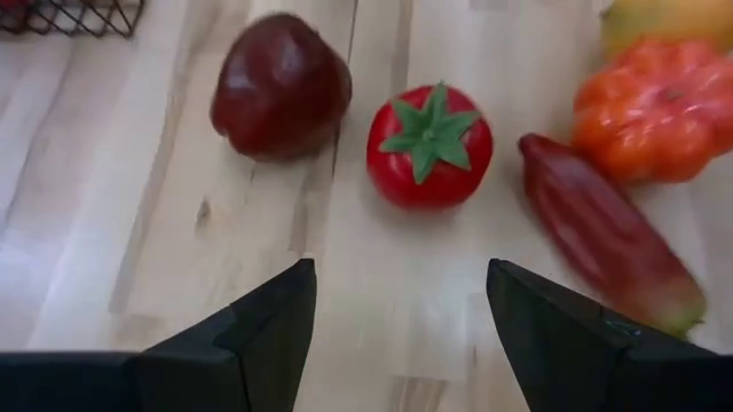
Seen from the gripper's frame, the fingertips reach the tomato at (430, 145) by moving 1.9 centimeters right, 2.3 centimeters up and 8.2 centimeters forward.
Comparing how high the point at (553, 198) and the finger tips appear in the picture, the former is higher.
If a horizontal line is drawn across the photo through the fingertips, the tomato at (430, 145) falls above it.
